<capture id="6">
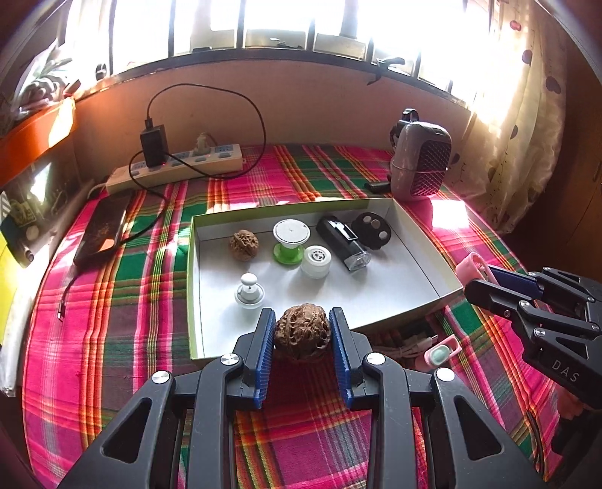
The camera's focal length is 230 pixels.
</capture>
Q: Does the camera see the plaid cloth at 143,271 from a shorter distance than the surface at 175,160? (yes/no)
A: yes
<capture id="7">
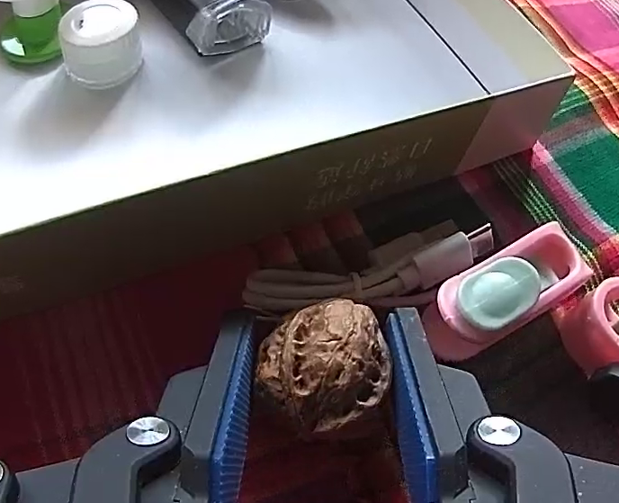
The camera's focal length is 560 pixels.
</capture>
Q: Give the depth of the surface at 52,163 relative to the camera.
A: 14.8 cm
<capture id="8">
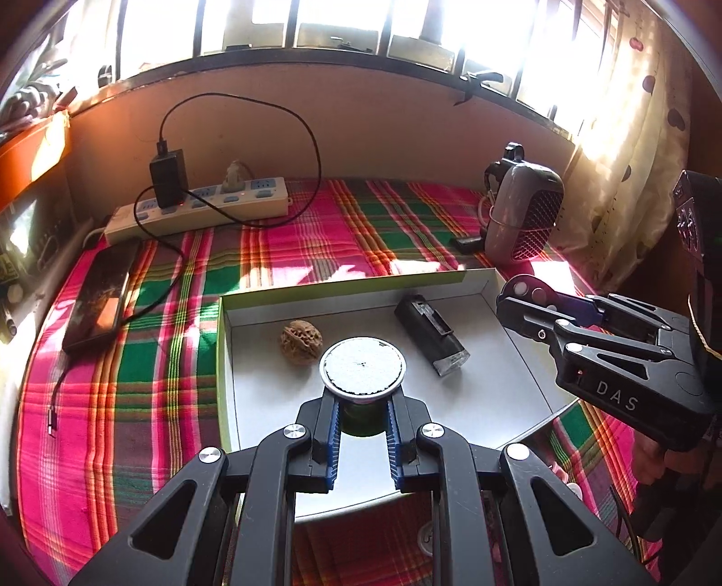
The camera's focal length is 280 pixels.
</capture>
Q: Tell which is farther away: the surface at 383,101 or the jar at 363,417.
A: the surface at 383,101
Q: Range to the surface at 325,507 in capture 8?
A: 12.6 cm
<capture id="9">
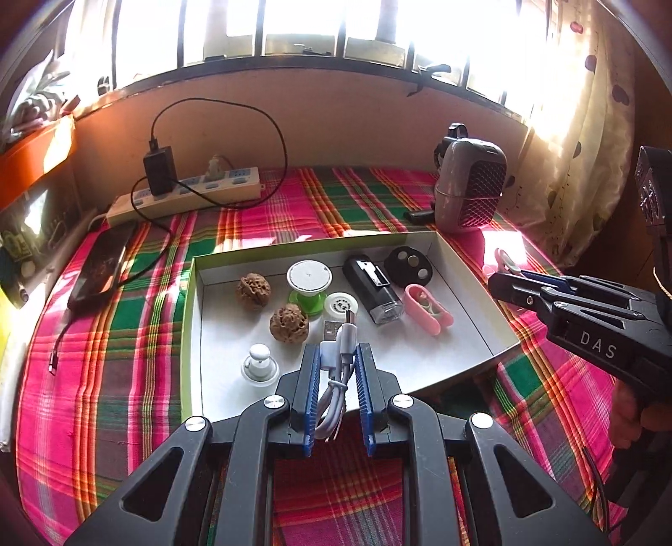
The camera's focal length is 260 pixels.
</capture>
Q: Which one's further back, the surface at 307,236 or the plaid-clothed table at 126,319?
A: the surface at 307,236
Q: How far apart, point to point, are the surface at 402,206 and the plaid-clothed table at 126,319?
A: 38.6 cm
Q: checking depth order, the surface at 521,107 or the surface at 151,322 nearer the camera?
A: the surface at 151,322
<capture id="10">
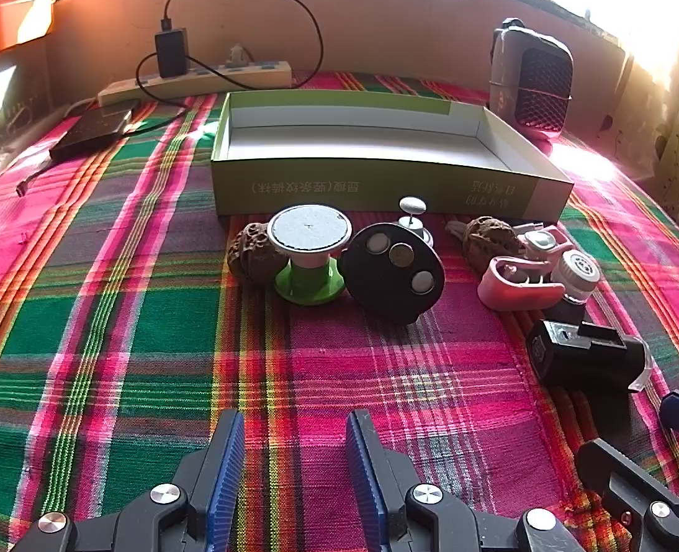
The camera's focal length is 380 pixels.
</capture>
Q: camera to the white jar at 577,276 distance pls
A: 17.7 cm
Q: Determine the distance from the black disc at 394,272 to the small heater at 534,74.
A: 34.8 cm
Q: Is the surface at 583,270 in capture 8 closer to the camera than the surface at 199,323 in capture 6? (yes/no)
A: no
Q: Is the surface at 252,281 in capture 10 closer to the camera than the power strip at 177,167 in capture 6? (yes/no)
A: yes
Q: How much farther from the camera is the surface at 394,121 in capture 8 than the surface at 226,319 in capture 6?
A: 19.2 cm
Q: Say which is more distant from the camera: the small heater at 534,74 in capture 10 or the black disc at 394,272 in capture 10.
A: the small heater
